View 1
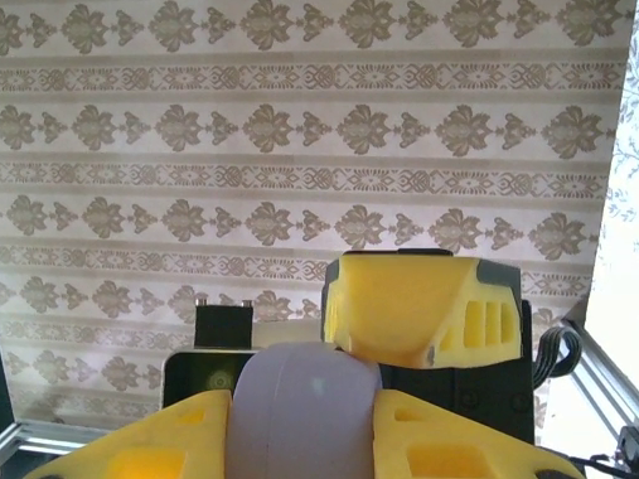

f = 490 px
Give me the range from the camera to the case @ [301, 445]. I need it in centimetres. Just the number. 8.0
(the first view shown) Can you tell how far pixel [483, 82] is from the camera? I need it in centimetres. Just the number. 65.2
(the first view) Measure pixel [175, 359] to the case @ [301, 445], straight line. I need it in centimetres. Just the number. 10.8
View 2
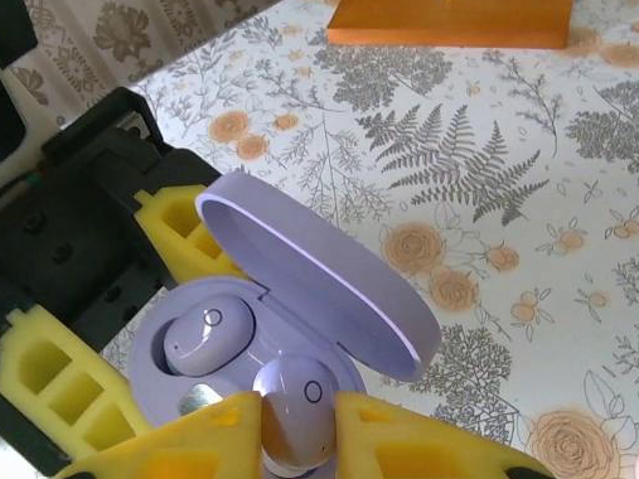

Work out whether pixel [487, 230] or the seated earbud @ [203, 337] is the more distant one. pixel [487, 230]
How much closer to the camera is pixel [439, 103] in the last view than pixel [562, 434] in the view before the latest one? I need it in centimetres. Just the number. 28.1
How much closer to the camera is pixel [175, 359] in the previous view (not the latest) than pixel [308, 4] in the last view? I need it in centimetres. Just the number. 36.3
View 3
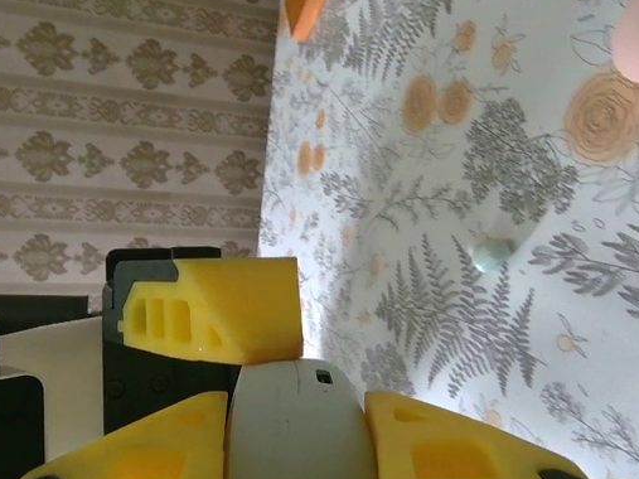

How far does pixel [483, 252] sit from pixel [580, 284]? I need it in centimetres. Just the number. 5.2
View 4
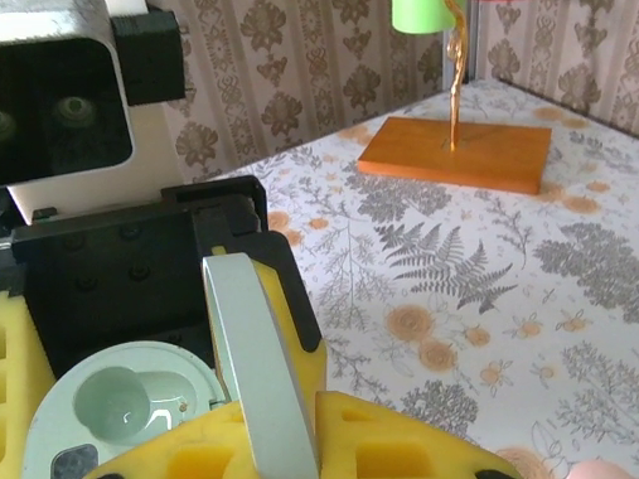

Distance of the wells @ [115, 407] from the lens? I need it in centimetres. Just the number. 10.2
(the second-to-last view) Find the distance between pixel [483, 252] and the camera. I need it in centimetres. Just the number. 27.0
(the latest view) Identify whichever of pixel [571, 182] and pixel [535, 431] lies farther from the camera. pixel [571, 182]
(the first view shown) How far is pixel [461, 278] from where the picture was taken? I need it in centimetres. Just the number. 10.5
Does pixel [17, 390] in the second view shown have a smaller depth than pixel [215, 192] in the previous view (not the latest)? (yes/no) yes
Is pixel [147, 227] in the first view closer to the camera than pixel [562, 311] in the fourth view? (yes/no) no
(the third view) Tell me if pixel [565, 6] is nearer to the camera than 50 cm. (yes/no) yes
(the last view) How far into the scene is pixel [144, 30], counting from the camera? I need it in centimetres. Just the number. 11.4
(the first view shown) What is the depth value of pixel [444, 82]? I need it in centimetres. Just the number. 65.8
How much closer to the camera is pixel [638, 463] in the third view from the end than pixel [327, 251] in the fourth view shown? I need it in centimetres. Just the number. 29.0
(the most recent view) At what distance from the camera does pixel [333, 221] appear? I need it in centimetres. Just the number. 57.0
